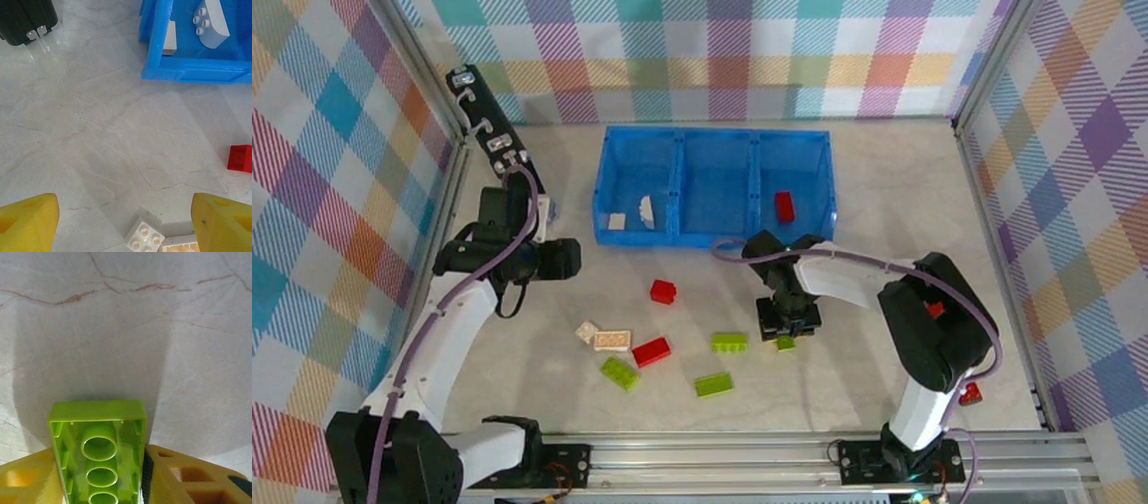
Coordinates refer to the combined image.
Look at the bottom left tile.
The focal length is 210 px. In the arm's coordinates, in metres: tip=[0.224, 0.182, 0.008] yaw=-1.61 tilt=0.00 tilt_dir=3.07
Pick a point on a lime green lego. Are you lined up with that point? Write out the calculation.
Lime green lego: pixel (97, 419)
Going straight down, the gripper lands at: (103, 456)
Error right in the picture: about -0.001 m
Error up in the picture: about 0.032 m
Picture right, in the arm's axes = (cos(yaw), sin(yaw)) = (cos(-1.61), sin(-1.61)) = (-0.039, -0.999)
Picture up, in the arm's axes = (-sin(yaw), cos(yaw)) = (0.999, -0.039)
Move = error right * picture right + error up * picture up = -0.001 * (-0.039, -0.999) + 0.032 * (0.999, -0.039) = (0.032, 0.000) m
Goal = tip + move = (0.224, 0.182) + (0.032, 0.000) = (0.256, 0.182) m
Length of the move = sqrt(0.032^2 + 0.000^2) = 0.032 m
Lined up (within 0.02 m)? 0.032 >= 0.02, so no
